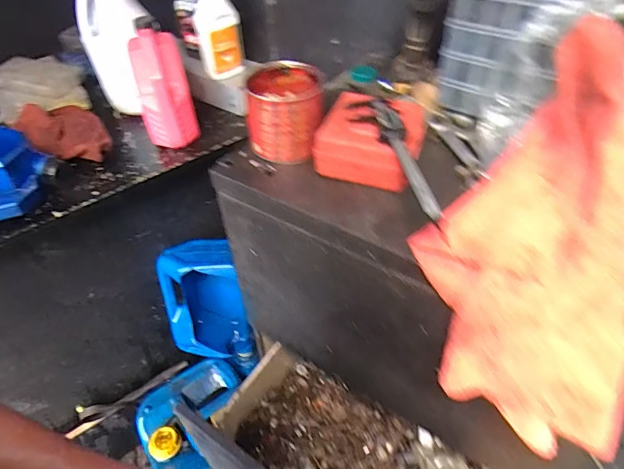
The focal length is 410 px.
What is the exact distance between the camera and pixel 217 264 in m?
0.976

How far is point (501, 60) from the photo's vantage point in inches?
20.10

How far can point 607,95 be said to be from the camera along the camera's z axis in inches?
14.46

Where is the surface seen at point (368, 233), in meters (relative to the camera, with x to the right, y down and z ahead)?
(0.062, -0.001, 0.447)

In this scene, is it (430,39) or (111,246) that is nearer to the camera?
(430,39)

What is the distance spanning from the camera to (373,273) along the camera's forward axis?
47.4cm

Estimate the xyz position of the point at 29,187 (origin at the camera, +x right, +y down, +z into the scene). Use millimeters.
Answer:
(-469, -77, 682)

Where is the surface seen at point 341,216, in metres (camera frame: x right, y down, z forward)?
(0.034, -0.021, 0.466)

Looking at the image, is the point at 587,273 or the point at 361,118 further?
the point at 361,118

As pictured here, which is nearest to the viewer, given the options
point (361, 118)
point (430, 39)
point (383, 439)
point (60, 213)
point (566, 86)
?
point (566, 86)

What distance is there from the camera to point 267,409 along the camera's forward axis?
0.866m

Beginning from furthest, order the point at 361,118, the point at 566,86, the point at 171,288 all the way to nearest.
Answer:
the point at 171,288
the point at 361,118
the point at 566,86

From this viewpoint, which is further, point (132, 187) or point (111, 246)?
point (111, 246)

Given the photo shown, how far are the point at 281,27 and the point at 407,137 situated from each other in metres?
0.645

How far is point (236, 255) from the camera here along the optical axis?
2.097 ft

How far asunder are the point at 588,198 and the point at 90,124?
92.6 centimetres

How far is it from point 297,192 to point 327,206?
0.049 m

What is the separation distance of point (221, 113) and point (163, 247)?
352mm

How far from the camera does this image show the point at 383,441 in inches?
33.79

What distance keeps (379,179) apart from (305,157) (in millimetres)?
115

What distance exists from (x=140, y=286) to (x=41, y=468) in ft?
2.569

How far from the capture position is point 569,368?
0.353 meters

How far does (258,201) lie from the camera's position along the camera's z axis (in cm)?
51.2
